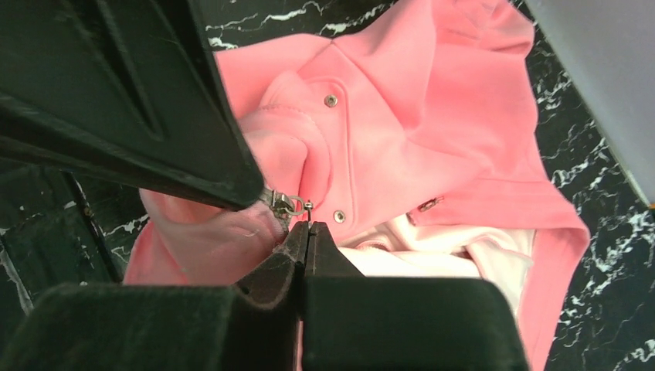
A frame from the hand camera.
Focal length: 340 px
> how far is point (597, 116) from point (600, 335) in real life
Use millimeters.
349
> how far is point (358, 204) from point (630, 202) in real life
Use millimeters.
496
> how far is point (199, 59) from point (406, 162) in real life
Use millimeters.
312
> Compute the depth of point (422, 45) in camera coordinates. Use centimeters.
35.7
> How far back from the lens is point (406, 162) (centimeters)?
38.0
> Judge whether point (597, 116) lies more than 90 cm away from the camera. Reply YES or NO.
NO
